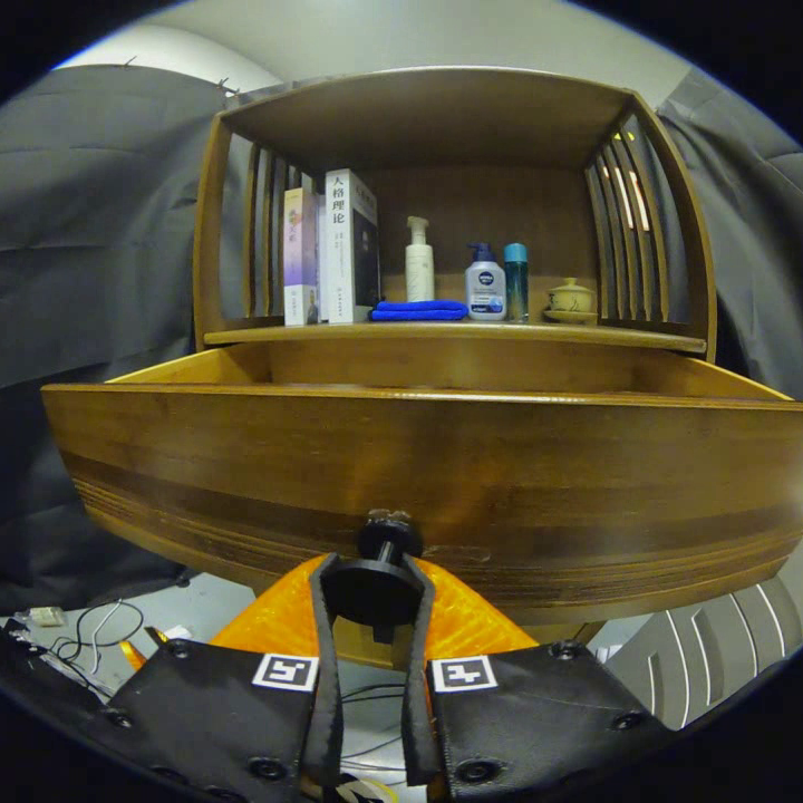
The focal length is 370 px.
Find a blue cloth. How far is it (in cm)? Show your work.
Position in the image: (419, 310)
Opposite edges: (371, 310), (468, 310)
Apparent size = 468 - 371 = 97 px
Actual size ~ 13.5 cm
Depth = focal length * actual size / apparent size = 370 * 13.5 / 97 = 51.5 cm
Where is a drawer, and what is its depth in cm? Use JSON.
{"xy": [441, 470], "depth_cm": 13.7}
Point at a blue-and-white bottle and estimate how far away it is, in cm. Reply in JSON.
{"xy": [484, 283], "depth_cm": 49.6}
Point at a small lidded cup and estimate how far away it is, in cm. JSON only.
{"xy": [571, 299], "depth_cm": 47.9}
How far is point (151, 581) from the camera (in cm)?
89.2
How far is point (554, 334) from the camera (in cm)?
29.4
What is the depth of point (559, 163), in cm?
46.1
